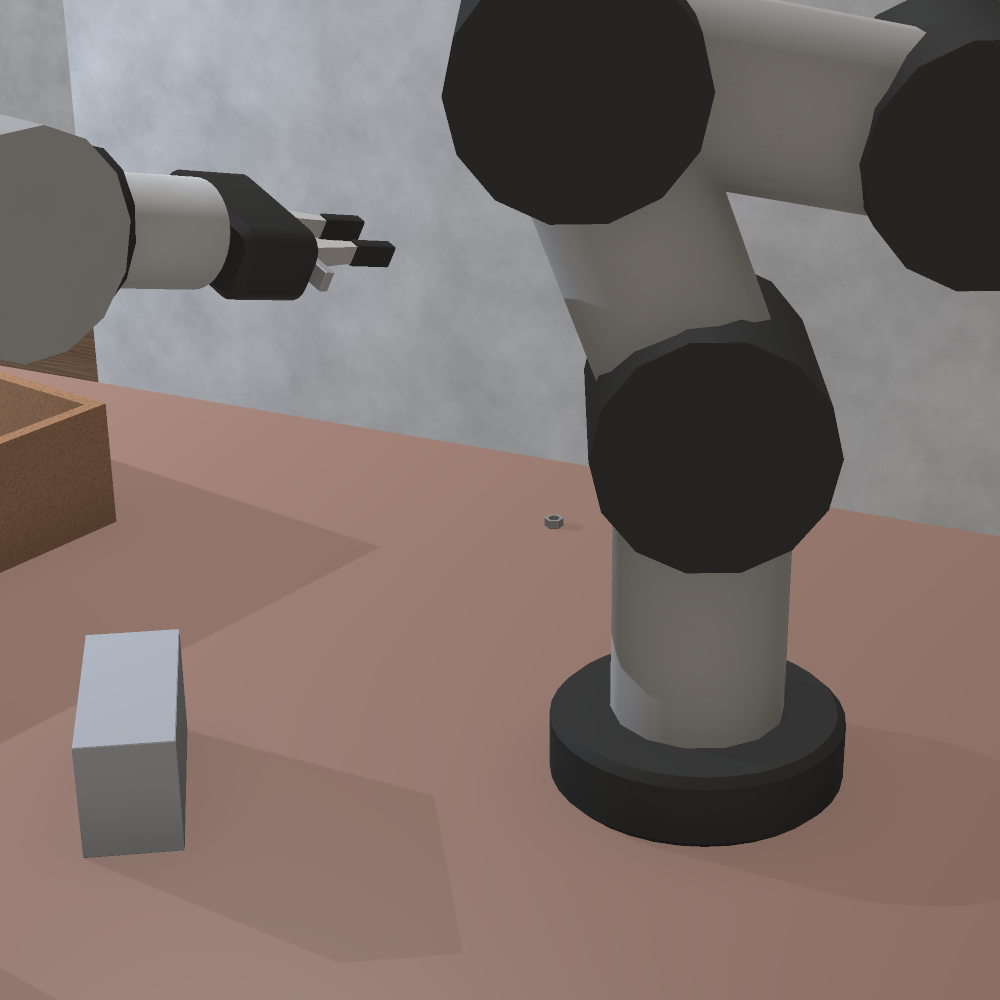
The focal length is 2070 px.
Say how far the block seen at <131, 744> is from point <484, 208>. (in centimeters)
Around 86.2 cm, point to point.
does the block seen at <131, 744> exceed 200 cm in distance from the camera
No.
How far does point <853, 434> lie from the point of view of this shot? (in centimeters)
Roughly 159.0 cm from the viewpoint.
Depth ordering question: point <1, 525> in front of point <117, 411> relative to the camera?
Yes.
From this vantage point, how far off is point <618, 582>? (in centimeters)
Approximately 91.0 cm.
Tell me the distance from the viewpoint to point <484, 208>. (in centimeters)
Its depth is about 165.9 cm.
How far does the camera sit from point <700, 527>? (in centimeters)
The camera is 85.0 cm from point <700, 527>.
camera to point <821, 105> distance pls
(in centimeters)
The camera is 81.3 cm from point <821, 105>.
